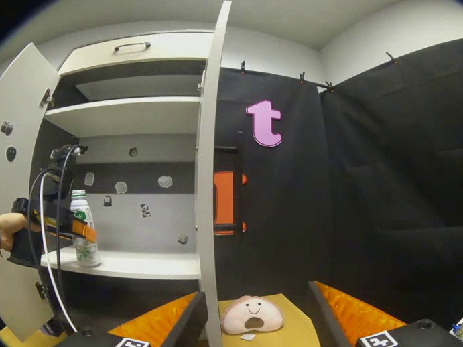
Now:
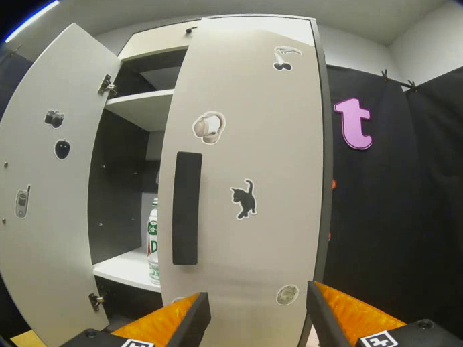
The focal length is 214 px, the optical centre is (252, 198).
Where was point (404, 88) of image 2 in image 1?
[320, 88]
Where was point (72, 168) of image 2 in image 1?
[18, 169]
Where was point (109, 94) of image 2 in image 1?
[48, 106]
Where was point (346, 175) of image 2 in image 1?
[254, 170]
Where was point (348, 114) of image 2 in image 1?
[259, 115]
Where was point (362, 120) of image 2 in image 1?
[273, 120]
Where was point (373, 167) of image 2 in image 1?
[282, 162]
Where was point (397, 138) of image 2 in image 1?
[307, 134]
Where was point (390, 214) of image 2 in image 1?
[300, 204]
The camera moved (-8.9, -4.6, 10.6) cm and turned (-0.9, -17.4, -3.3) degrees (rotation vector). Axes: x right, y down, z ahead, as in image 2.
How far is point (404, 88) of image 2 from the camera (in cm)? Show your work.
Match in image 1: (320, 88)
Lens distortion: too large to triangulate
Estimated depth: about 94.2 cm
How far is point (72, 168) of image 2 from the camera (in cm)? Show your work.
Match in image 1: (18, 169)
Lens distortion: too large to triangulate
Estimated depth: about 33.9 cm
